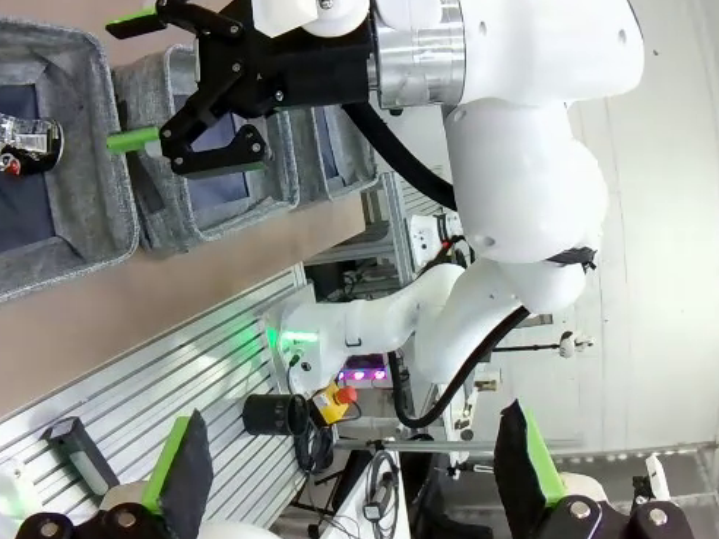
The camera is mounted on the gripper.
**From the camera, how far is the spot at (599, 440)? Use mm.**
3789 millimeters

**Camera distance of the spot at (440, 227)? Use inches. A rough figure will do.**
87 inches

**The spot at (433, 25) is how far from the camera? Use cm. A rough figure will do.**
27 centimeters

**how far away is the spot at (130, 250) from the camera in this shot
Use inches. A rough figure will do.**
18 inches

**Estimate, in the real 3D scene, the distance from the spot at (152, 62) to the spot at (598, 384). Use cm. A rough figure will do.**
391 centimeters

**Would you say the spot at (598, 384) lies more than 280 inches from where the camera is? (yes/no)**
No

